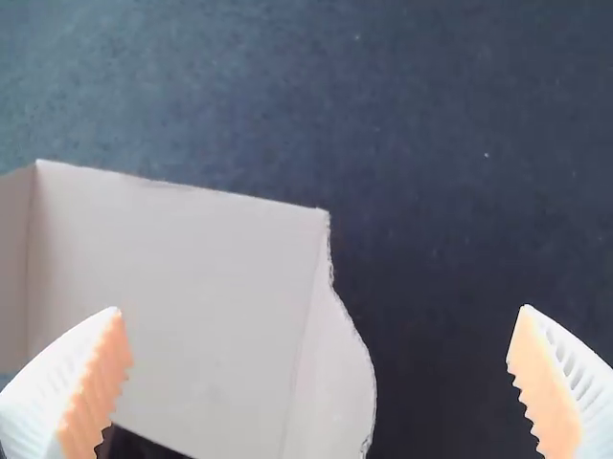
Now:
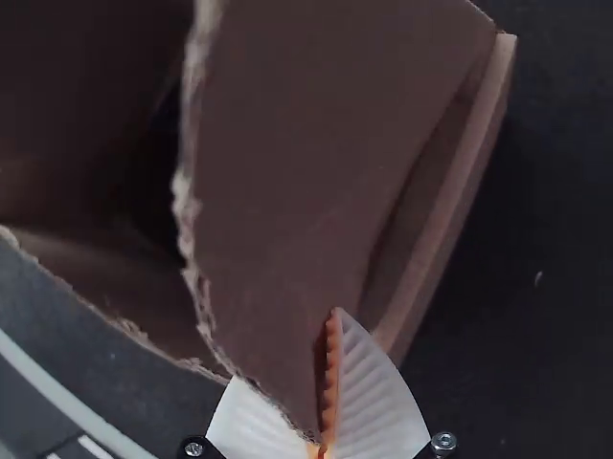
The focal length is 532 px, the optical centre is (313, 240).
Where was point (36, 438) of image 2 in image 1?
out of view
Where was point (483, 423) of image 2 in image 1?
out of view
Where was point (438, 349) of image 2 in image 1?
out of view
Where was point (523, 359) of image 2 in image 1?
out of view
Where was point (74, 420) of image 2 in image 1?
out of view
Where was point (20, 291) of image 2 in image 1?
out of view
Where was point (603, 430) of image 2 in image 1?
out of view
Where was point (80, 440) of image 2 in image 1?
out of view
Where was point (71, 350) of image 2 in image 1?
out of view
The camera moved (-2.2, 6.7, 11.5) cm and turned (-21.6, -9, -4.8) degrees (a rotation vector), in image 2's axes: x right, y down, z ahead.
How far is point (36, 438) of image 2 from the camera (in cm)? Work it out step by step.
Match in image 1: out of view, so can't triangulate
Estimated depth ≈ 38.7 cm
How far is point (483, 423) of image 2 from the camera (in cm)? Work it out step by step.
Match in image 1: out of view, so can't triangulate
Estimated depth ≈ 22.9 cm
